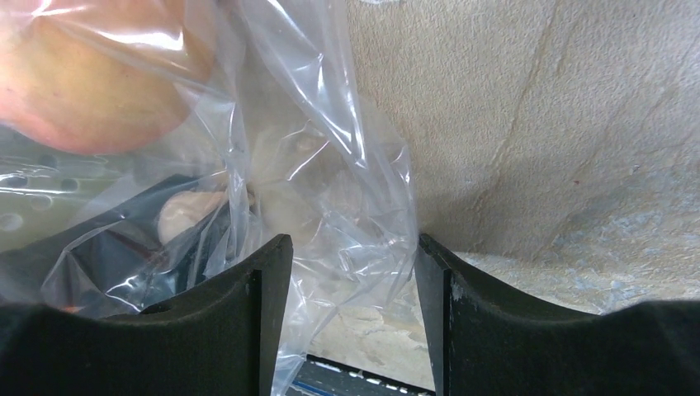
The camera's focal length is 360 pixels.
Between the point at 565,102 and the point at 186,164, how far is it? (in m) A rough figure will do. 0.16 m
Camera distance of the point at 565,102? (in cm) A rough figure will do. 9 cm
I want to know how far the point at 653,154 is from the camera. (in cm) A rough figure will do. 9 cm
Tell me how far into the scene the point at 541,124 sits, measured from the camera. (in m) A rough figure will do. 0.10 m
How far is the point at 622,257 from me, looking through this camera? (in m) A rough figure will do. 0.11 m
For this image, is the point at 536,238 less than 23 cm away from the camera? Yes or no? yes
